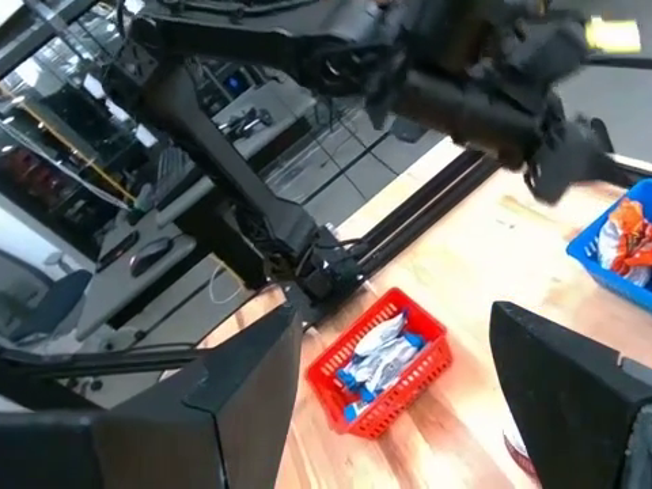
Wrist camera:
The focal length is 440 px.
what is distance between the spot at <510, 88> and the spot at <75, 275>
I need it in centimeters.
About 354.1 cm
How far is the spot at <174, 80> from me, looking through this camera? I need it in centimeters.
About 46.2 cm
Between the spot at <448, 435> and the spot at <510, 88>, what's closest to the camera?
The spot at <510, 88>
